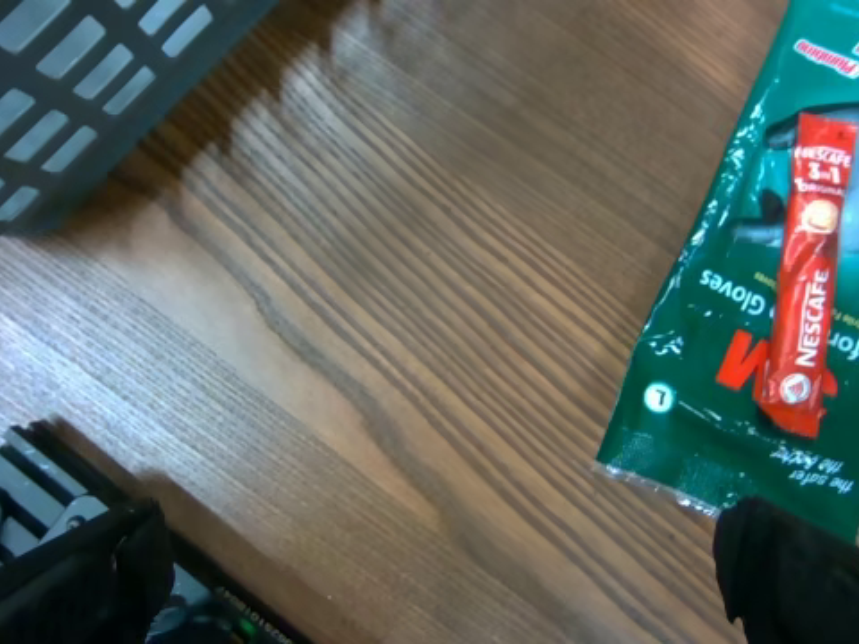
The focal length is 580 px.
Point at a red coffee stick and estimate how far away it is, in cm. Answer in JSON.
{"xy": [791, 394], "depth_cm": 27.9}
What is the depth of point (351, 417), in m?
0.297
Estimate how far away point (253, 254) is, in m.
0.300
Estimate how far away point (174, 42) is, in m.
0.249
